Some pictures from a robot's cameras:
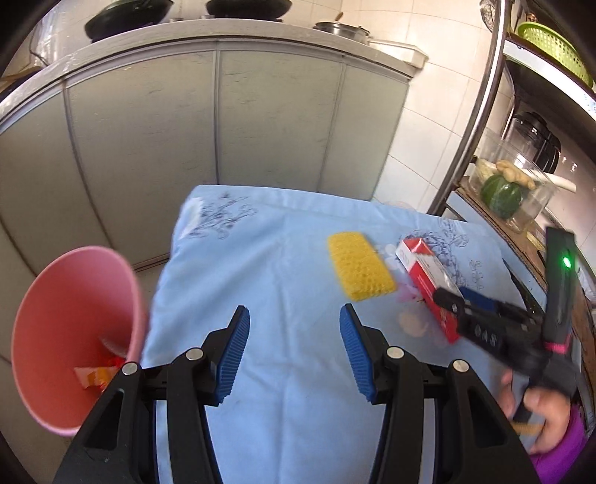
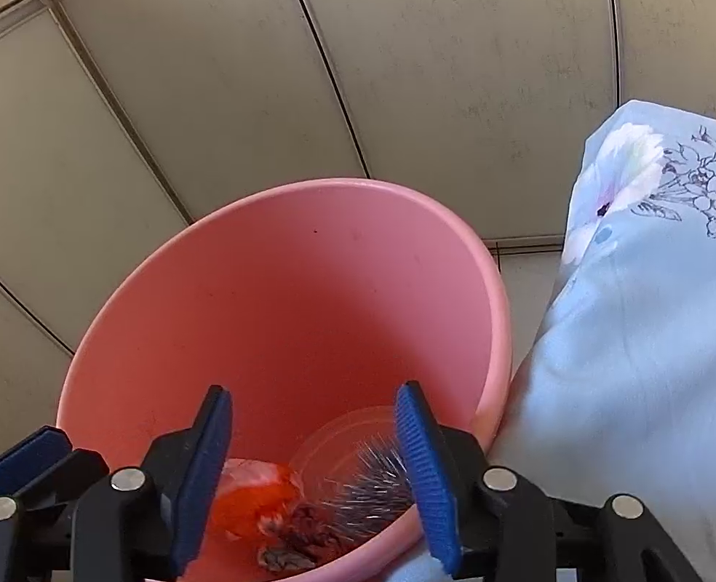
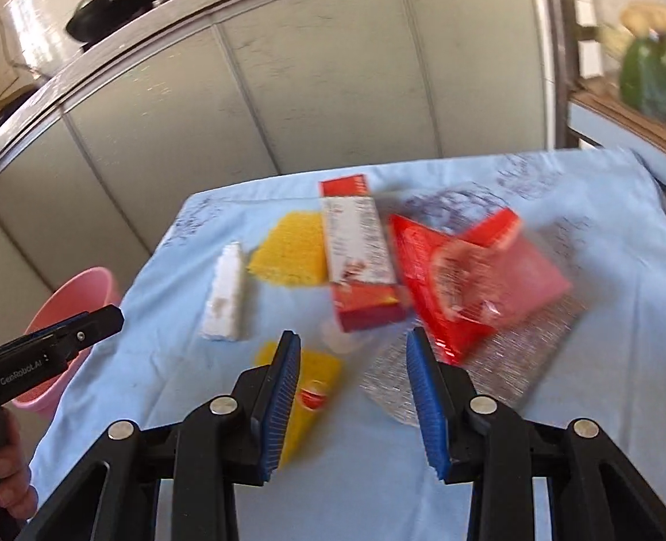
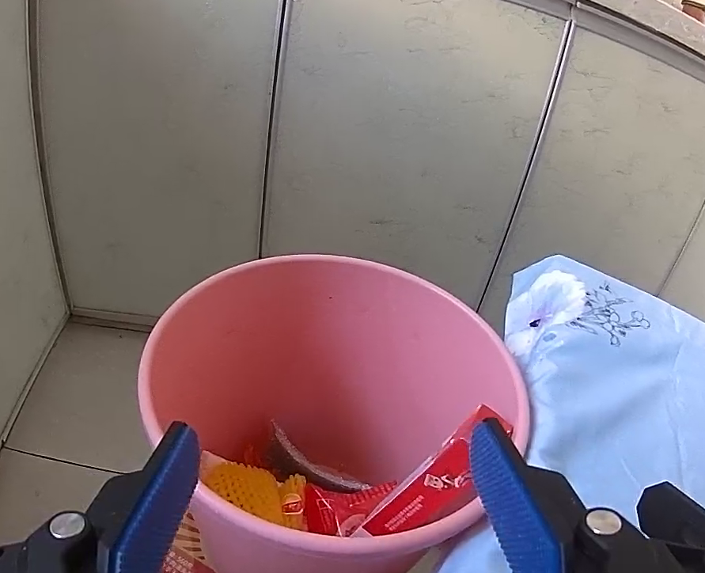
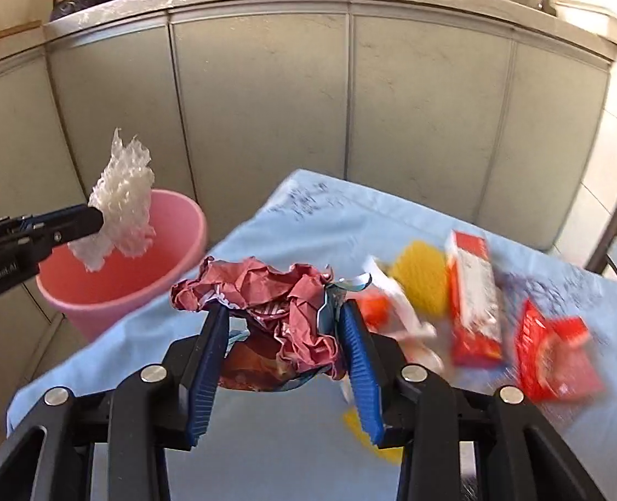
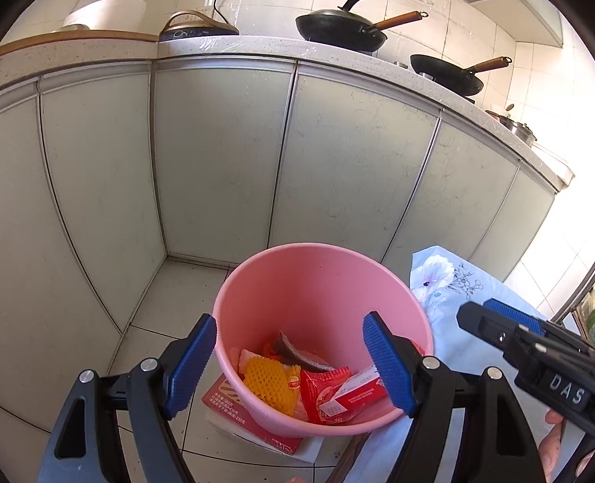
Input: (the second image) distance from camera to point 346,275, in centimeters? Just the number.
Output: 28.8
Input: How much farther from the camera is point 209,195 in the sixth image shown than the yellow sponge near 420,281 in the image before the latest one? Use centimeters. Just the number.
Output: 36.9
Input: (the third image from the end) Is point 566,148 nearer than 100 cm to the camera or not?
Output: Yes
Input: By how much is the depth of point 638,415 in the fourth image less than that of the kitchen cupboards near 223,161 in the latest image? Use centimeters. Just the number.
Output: 31.5
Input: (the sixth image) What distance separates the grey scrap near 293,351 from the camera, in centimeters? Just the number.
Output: 33.7
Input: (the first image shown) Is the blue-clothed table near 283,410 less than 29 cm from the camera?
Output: Yes
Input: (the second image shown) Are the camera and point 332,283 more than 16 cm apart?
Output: Yes
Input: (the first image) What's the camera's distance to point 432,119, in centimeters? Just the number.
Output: 68.6
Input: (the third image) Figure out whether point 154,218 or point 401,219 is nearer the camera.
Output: point 401,219
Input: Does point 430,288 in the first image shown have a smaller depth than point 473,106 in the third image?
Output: Yes
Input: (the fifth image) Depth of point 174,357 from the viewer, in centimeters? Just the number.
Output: 8.7
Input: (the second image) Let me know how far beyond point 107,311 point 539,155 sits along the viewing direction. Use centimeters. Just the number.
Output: 37.0
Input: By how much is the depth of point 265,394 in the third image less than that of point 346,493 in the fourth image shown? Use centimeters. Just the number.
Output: 28.4
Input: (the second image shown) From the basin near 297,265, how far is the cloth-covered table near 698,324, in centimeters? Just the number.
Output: 23.1
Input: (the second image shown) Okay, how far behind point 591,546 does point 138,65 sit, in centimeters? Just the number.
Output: 50.6
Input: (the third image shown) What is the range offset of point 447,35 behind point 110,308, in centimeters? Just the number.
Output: 45.2
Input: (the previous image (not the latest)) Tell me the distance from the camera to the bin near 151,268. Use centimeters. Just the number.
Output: 48.9
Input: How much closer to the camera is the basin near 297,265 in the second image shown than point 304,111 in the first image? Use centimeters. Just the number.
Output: 32.5
